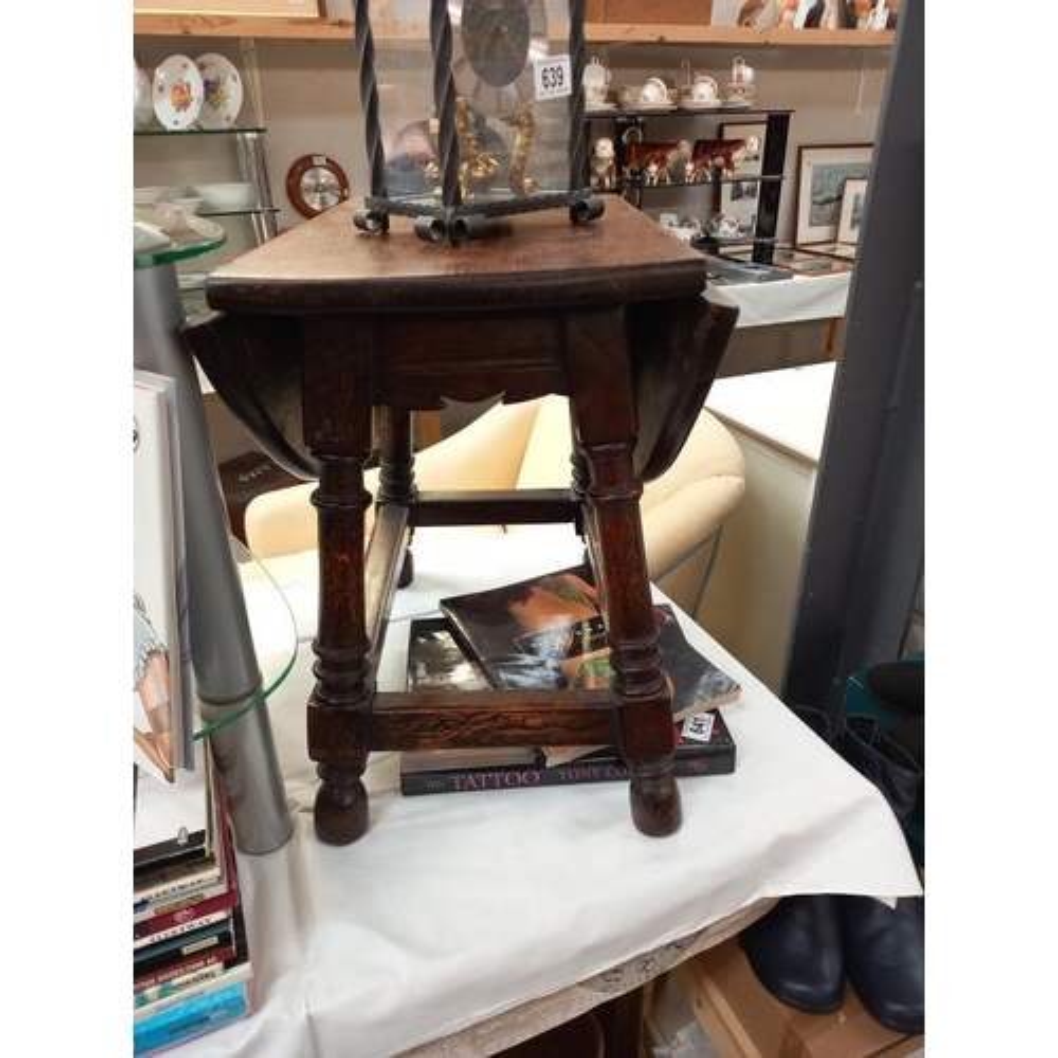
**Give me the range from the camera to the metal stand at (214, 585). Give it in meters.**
0.776 m.

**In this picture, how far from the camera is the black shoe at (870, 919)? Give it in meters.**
1.037 m.

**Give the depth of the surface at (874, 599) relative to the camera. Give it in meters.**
1.265 m.

